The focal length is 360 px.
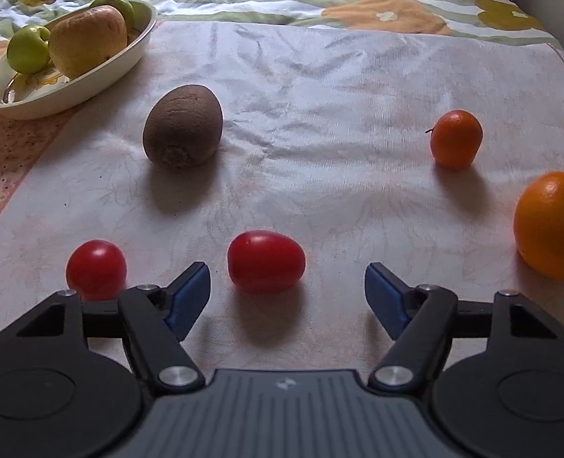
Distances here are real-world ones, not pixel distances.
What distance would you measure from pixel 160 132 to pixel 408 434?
202 millimetres

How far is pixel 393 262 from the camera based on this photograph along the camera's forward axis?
0.185 metres

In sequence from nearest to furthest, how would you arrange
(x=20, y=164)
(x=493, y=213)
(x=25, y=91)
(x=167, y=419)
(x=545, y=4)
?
(x=167, y=419)
(x=493, y=213)
(x=20, y=164)
(x=25, y=91)
(x=545, y=4)

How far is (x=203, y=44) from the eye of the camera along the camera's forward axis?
0.314 m

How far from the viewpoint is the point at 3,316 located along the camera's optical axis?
0.168 metres

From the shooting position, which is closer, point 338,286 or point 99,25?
point 338,286

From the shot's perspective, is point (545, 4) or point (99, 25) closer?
point (99, 25)

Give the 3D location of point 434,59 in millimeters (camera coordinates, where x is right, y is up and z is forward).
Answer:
(140, 151, 289)

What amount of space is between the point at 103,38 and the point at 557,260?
0.352 metres

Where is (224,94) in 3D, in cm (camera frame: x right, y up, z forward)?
(-4.5, 10.2, 26.7)

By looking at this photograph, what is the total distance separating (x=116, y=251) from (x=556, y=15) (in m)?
1.313

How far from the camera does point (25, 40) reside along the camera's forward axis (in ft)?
0.889

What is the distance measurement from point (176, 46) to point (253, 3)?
0.594m

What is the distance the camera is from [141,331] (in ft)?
0.250

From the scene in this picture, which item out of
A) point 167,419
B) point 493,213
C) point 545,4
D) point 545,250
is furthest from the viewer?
point 545,4

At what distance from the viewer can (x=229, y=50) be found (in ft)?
0.999

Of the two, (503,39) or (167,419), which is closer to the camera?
(167,419)

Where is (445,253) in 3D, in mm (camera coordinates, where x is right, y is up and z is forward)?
(88, -15, 185)

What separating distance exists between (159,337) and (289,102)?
0.220 metres

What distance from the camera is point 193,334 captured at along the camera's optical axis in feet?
0.550

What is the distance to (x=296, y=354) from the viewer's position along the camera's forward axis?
16.1 centimetres

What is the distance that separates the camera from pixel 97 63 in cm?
25.7

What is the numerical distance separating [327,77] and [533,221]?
191 millimetres
